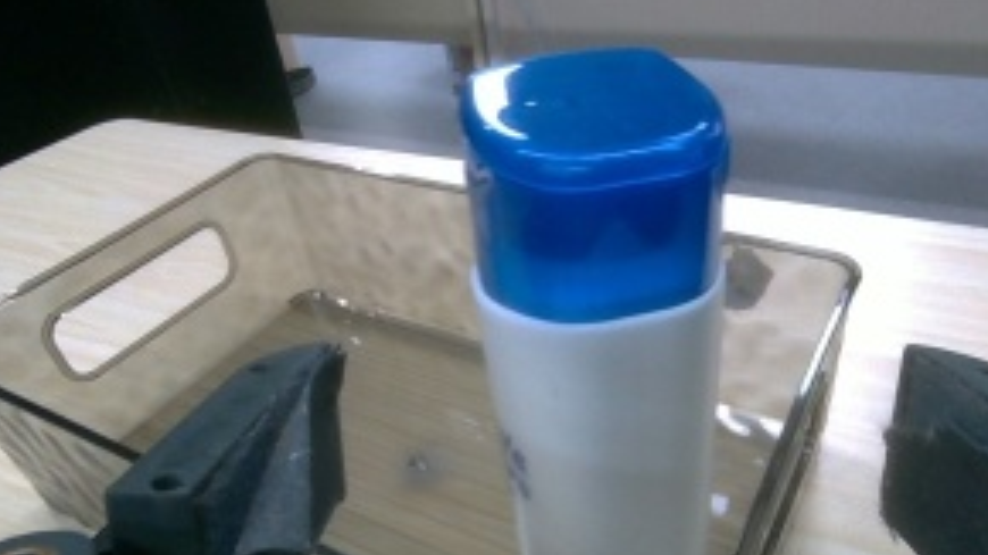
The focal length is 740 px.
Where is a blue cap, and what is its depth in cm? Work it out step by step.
Pixel: (591, 124)
Opposite edges: (470, 199), (724, 170)
Apparent size = √((724 - 470)² + (199 - 170)²) = 256 px
Physical size ≈ 3.1 cm
Distance from the camera = focal length · physical size / apparent size = 740 · 3.1 / 256 = 9.0 cm
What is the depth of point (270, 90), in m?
1.417
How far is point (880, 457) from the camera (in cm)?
26.8
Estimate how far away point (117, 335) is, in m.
0.369
